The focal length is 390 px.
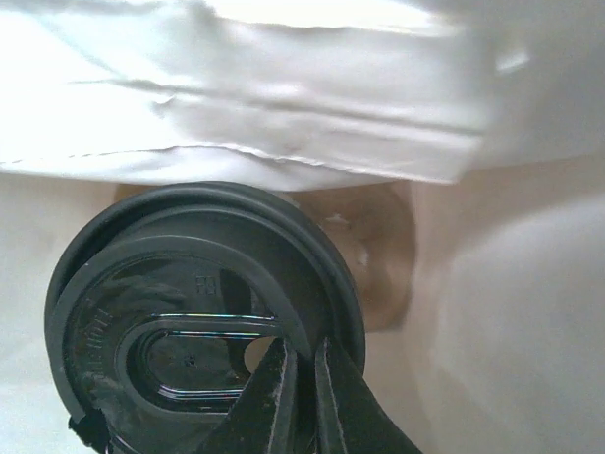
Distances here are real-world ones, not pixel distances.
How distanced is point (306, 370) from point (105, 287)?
0.178 feet

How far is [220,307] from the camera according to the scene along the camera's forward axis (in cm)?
9.4

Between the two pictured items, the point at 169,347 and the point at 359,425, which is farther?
the point at 169,347

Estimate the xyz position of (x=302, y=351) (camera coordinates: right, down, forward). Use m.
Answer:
(0.000, 0.028, 0.087)

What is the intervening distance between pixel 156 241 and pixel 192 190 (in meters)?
0.018

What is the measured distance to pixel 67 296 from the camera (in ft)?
0.315

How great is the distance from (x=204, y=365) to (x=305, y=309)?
3.2cm

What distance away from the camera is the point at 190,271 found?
9.2 cm

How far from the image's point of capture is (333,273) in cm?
10.4

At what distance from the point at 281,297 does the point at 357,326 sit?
0.028m

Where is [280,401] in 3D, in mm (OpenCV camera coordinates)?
(-4, 29, 65)

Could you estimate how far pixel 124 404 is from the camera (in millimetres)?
104

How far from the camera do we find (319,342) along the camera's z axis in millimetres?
91

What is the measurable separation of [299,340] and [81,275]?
0.057 metres

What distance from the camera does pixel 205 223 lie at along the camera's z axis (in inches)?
3.81

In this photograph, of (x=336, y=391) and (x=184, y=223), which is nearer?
(x=336, y=391)

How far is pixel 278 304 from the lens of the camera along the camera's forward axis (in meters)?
0.089

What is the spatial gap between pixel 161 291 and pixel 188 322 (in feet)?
0.033

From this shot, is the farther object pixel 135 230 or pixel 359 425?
pixel 135 230

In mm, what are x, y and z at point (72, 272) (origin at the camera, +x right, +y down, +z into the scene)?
(-65, 13, 106)

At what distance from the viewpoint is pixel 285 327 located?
90 millimetres
